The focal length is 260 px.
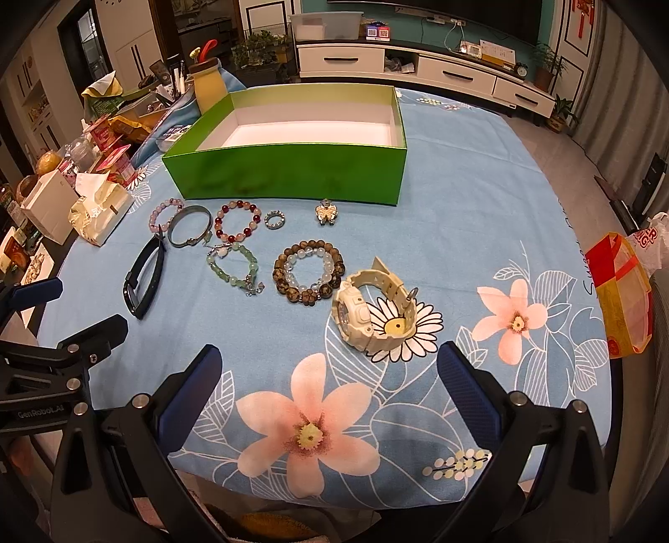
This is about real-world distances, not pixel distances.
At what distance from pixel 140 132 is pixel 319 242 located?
507mm

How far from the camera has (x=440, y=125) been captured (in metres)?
0.38

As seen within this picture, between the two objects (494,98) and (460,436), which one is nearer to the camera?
(460,436)

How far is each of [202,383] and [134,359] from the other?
176 mm

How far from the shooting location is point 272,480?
137 millimetres

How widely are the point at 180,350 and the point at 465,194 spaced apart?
13.95 inches

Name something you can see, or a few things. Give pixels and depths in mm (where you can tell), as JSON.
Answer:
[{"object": "empty green box", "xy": [292, 173], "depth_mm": 248}, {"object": "cream watch", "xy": [374, 311]}, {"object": "black watch", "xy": [144, 277], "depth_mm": 235}, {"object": "red-and-yellow bag", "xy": [623, 292]}]

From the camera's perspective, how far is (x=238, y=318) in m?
0.21

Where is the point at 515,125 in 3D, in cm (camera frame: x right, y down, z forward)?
(141.9, -112.7, 135.6)

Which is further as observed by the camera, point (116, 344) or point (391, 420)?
point (391, 420)

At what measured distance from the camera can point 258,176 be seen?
9.98 inches

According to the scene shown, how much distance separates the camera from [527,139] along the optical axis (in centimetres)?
125.7

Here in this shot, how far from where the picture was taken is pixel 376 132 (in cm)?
35.3

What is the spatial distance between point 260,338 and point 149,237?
0.686 ft

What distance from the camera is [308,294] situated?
0.21m

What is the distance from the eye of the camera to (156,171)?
344mm

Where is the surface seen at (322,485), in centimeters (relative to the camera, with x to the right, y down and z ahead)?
(-0.6, 15.2, 13.5)
